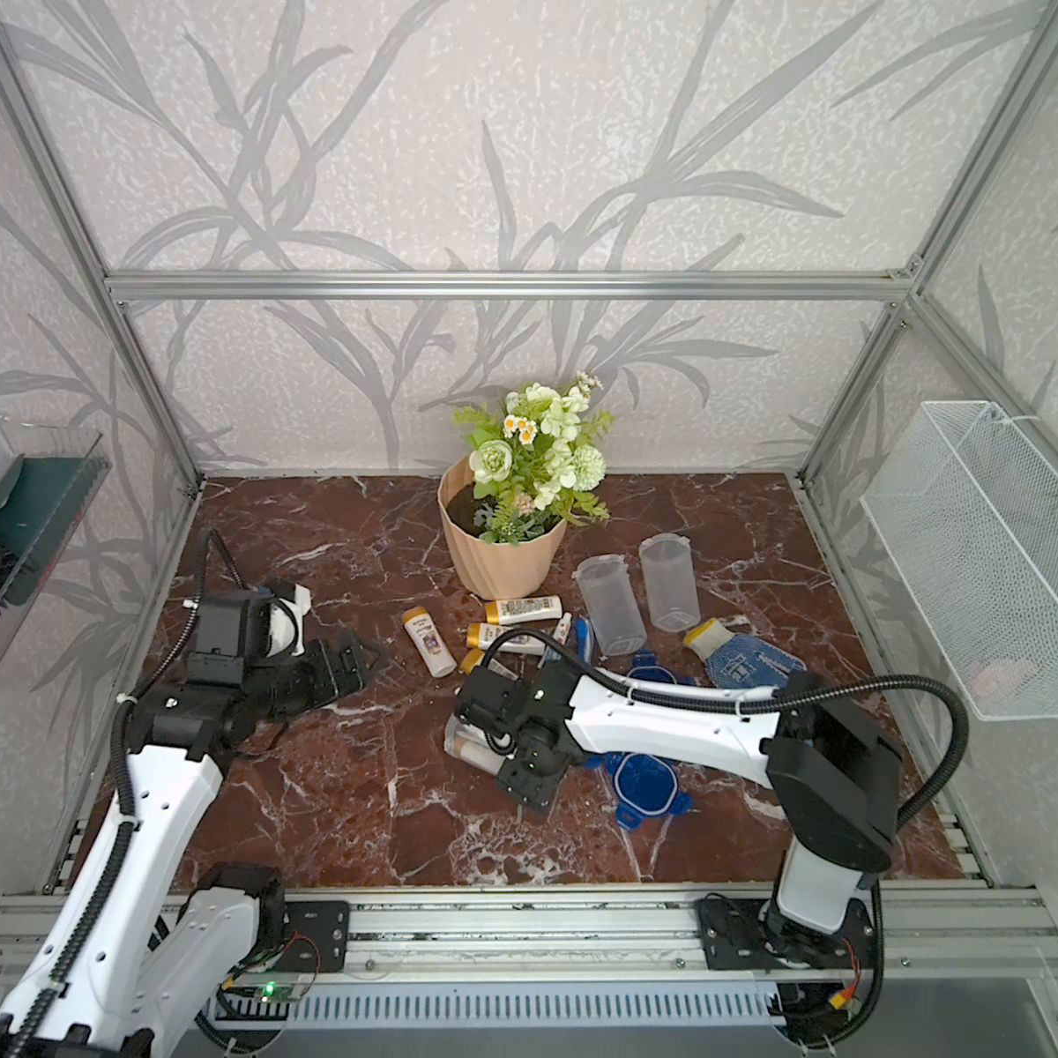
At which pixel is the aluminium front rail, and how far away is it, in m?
(377, 939), 0.761 m
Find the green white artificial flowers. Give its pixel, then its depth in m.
(544, 460), 0.861 m
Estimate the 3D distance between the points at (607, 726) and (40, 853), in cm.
78.2
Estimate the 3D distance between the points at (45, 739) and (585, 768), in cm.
72.5
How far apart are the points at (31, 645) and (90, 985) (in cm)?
57.6
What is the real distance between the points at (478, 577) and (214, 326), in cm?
57.7
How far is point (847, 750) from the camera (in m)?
0.497
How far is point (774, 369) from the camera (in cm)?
110.5
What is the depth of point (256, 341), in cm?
105.2
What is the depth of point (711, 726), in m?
0.504
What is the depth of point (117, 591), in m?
1.040
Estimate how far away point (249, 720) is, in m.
0.564
